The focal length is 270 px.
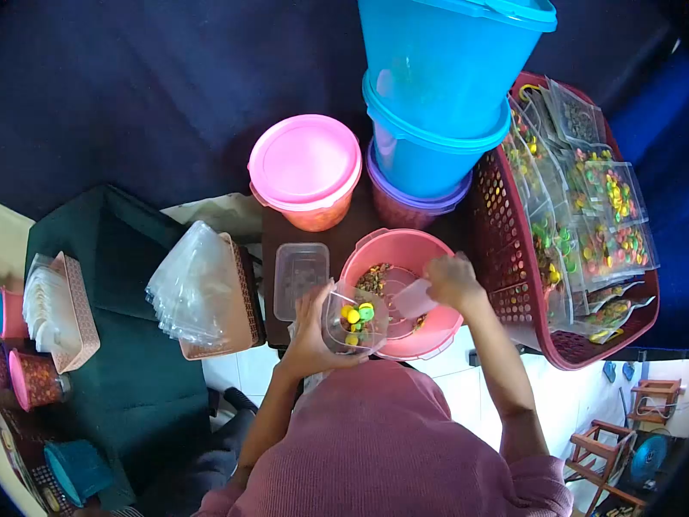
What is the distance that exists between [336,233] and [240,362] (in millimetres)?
960

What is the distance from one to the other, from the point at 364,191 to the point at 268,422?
19.82 inches

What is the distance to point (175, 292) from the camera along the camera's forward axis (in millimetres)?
597

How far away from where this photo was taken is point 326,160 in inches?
17.62

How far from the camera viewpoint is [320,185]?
17.46 inches

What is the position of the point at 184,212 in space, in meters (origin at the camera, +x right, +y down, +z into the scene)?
(-0.611, -0.173, 0.868)

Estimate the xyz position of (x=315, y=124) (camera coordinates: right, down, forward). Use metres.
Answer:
(-0.054, -0.256, 0.459)

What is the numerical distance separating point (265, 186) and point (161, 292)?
43.0 cm

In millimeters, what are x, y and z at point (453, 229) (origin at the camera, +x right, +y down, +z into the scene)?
(495, -128, 1117)

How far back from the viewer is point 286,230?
604 millimetres

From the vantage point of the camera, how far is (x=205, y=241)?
62.2 cm

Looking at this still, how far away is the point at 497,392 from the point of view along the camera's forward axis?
27.0cm

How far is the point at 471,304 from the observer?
0.947 feet

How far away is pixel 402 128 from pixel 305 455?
37.2 centimetres

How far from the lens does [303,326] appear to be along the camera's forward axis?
0.330 meters

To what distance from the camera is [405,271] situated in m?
0.598

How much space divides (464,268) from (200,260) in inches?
24.15
